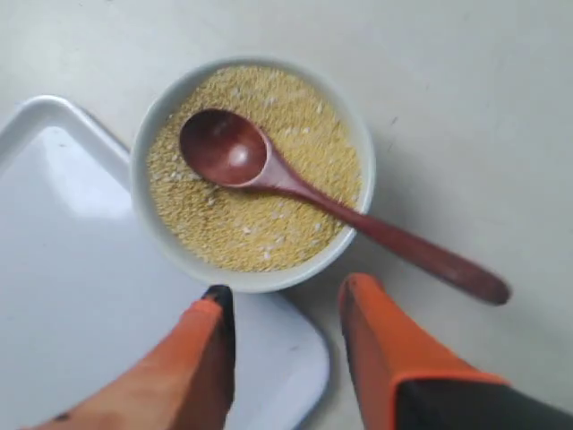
(1) What move in the plane normal to the approach direction makes the tool tip face the dark reddish-brown wooden spoon head-on? Measure in millimeters.
Solution: Left: 31 mm, up: 17 mm.
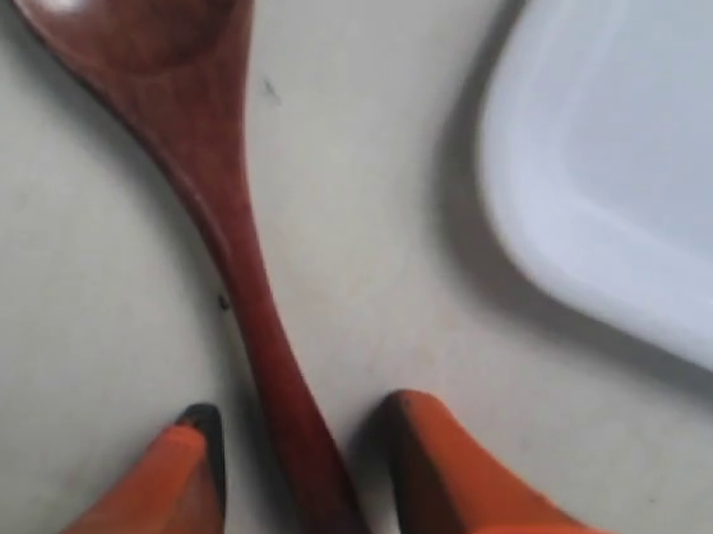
(2) What move in the plane normal to the approach direction makes the tool tip face the wooden spoon head-on? Measure in millimeters.
Solution: Left: 23 mm, up: 71 mm.
